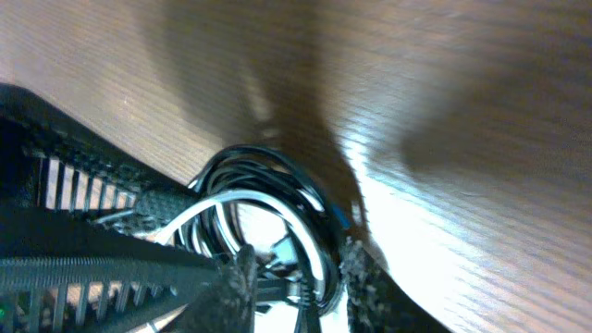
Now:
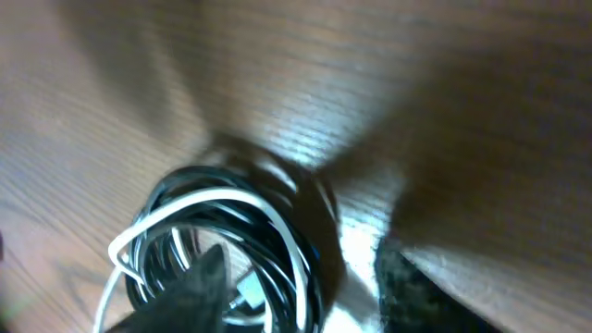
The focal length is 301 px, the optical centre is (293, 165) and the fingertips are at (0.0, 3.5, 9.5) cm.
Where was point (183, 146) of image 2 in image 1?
[242, 123]
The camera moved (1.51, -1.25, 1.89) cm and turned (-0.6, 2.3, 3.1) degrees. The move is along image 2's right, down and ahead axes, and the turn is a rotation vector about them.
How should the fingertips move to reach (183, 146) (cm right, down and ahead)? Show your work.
Same point in image 1: (242, 123)
Lens distortion: small
With the camera's turn undone = (242, 123) rotated by (0.6, -2.3, -3.1) degrees = (227, 123)
Disparity in x = 227 - 183 = 44 px
Pixels from centre = 227 - 293 = -66 px
Depth = (focal length × move right - pixels from centre × move ahead) / disparity = (301 × 1.51 - (-66) × 1.89) / 44 = (454.51 - (-124.74)) / 44 = 579.25 / 44 = 13.2 cm
Right of the camera = (x - centre x) × depth / focal length = (183 - 293) × 13.2 / 301 = -4.8 cm
Down from the camera = (y - centre y) × depth / focal length = (146 - 165) × 13.2 / 301 = -0.8 cm
From the fingertips = (right, down, depth) - fingertips = (-4.8, -0.8, 13.2) - (0.0, 3.5, 9.5) = (-4.8, -4.3, 3.7) cm
Between the fingers? no
